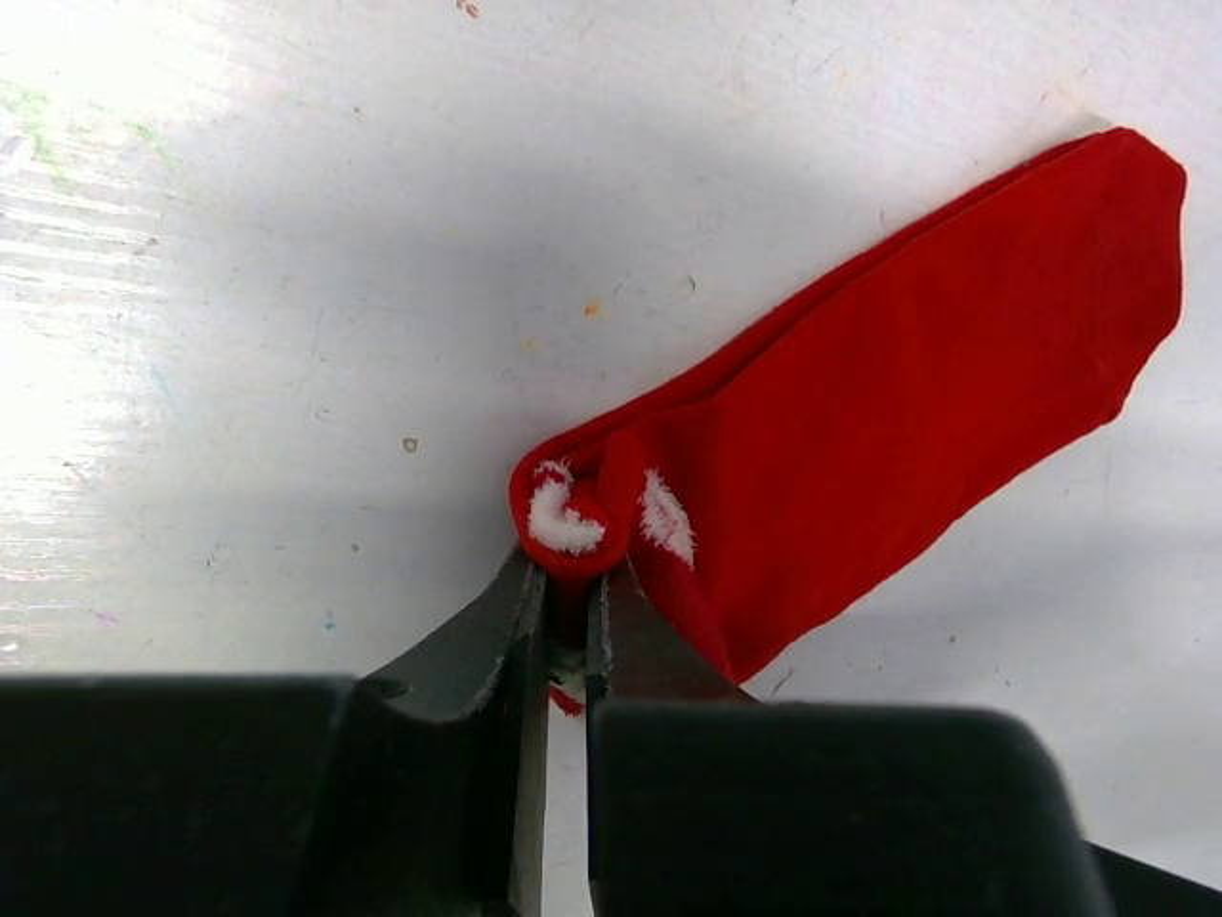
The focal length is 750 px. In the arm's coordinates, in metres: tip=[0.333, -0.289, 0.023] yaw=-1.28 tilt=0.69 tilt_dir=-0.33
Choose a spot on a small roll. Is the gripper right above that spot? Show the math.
Small roll: pixel (569, 512)
Going straight down, the gripper lands at: (555, 528)
Error right in the picture ≈ -0.004 m
Error up in the picture ≈ 0.012 m
Picture right, in the arm's axes = (cos(yaw), sin(yaw)) = (cos(-1.28), sin(-1.28)) = (0.287, -0.958)
Picture up, in the arm's axes = (-sin(yaw), cos(yaw)) = (0.958, 0.287)
Move = error right × picture right + error up × picture up = -0.004 × (0.287, -0.958) + 0.012 × (0.958, 0.287) = (0.010, 0.007) m
Target = tip + move = (0.333, -0.289) + (0.010, 0.007) = (0.343, -0.282) m
Length of the move = √(0.010² + 0.007²) = 0.012 m
Lined up (within 0.02 m)? 0.012 < 0.02, so yes
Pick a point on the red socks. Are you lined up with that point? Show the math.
Red socks: pixel (917, 402)
Going straight down, the gripper lands at: (555, 528)
Error right in the picture ≈ 0.089 m
Error up in the picture ≈ 0.021 m
Picture right, in the arm's axes = (cos(yaw), sin(yaw)) = (cos(-1.28), sin(-1.28)) = (0.287, -0.958)
Picture up, in the arm's axes = (-sin(yaw), cos(yaw)) = (0.958, 0.287)
Move = error right × picture right + error up × picture up = 0.089 × (0.287, -0.958) + 0.021 × (0.958, 0.287) = (0.046, -0.079) m
Target = tip + move = (0.333, -0.289) + (0.046, -0.079) = (0.379, -0.368) m
Length of the move = √(0.046² + (-0.079)²) = 0.091 m
Lined up (within 0.02 m)? 0.091 ≥ 0.02, so no
